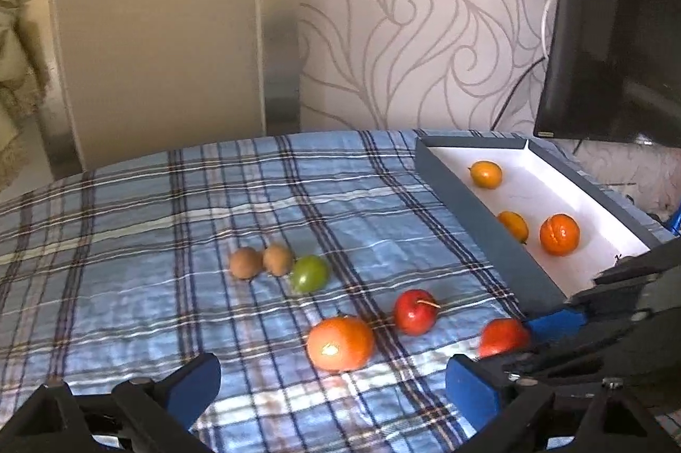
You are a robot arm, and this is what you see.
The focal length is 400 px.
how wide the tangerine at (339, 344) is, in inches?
1.5 inches
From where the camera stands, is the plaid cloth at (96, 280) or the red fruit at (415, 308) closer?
the red fruit
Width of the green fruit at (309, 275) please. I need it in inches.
1.1 inches
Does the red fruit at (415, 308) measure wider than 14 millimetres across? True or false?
true
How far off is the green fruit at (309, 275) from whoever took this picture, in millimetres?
284 millimetres
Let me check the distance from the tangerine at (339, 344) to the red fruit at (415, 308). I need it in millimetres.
61 millimetres
